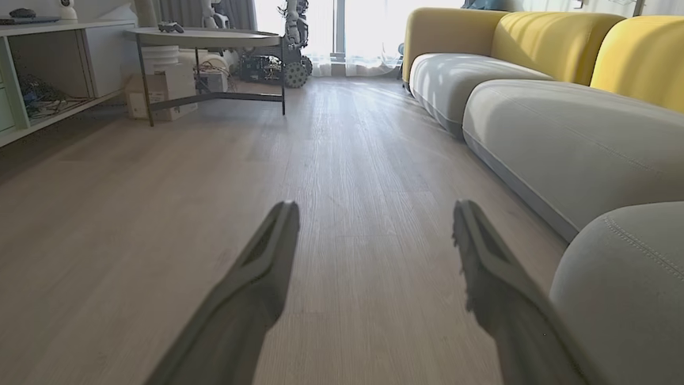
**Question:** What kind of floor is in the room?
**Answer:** A light wood-look floor

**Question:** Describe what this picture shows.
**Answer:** A gripper's two fingers point across an open floor, with a grey and yellow sofa on the right, a round table and white shelving on the left, and a bright curtained window at the back.

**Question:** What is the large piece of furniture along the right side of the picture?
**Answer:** It is a sofa with light grey seats and yellow backrests.

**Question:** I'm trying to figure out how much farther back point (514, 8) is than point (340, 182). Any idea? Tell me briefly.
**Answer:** Roughly 153 centimetres farther from the camera.

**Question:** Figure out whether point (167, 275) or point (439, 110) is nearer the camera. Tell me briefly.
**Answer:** Should be point (167, 275).

